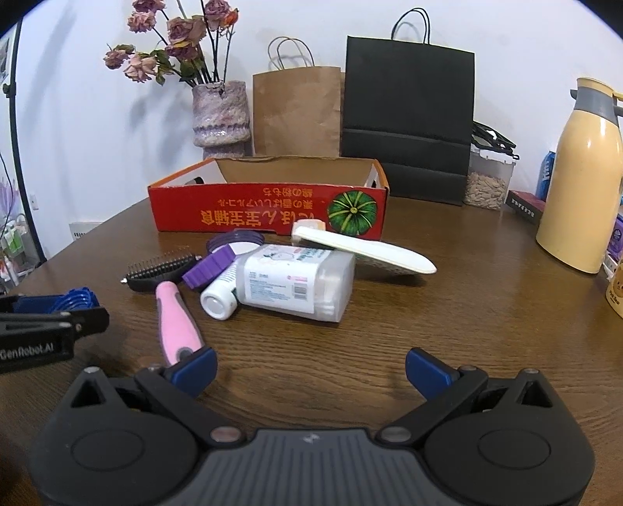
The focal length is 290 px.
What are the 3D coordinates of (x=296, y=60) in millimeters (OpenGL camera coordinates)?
(-39, 507, -521)

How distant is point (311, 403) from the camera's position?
0.543 feet

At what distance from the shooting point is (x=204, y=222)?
0.366 meters

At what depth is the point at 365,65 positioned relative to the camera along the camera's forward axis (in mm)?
424

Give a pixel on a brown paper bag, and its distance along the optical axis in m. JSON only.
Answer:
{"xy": [297, 110], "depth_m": 0.532}

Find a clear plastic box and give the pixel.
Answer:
(297,286)

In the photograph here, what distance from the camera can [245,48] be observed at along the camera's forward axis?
1.688 ft

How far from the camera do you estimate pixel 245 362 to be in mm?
191

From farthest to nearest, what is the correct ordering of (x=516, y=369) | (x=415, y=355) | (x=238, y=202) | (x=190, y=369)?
(x=238, y=202)
(x=516, y=369)
(x=415, y=355)
(x=190, y=369)

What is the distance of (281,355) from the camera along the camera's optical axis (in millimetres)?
198

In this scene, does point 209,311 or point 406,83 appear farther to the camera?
point 406,83

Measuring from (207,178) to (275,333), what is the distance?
402mm

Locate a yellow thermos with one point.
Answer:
[580,179]

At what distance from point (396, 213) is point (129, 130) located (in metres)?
0.829

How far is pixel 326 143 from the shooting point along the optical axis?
21.62 inches

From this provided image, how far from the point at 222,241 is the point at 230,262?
3.16 inches

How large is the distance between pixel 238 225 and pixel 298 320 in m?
0.188

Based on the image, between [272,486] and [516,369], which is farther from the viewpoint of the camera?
[516,369]

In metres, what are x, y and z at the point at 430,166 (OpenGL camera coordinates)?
(0.226, 0.220, -0.492)

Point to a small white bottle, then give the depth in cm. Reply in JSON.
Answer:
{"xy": [219, 297], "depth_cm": 21.4}

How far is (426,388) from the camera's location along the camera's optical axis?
10.8 centimetres

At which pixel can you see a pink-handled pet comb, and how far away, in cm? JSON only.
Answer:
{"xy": [175, 316], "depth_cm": 19.7}

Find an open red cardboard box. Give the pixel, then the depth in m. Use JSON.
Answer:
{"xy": [269, 214], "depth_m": 0.348}
